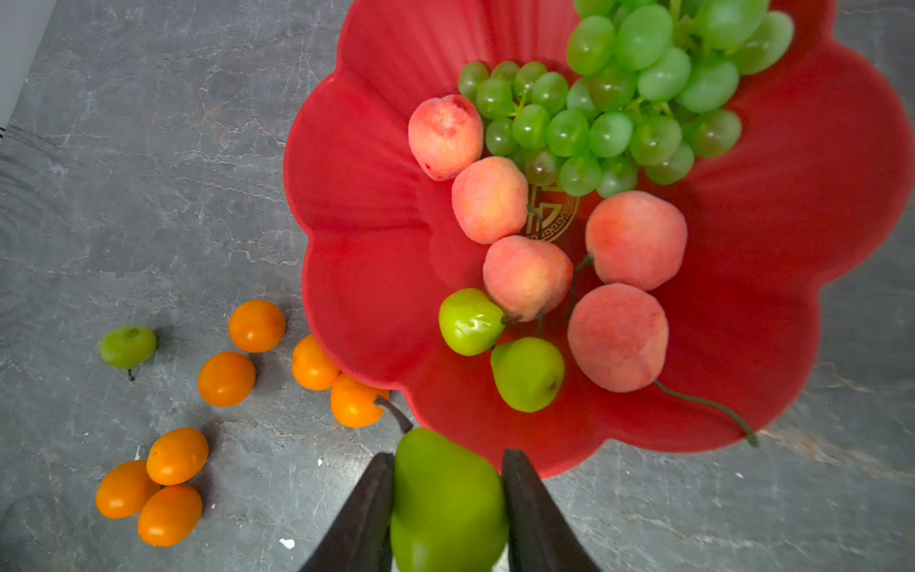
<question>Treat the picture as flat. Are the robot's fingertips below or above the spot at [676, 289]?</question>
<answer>below</answer>
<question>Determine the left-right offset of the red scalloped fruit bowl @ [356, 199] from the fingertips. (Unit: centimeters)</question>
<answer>5.5 cm left</answer>
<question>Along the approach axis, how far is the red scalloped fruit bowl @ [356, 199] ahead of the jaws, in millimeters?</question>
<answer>124 mm</answer>
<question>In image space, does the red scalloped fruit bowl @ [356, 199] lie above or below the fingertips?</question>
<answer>above</answer>
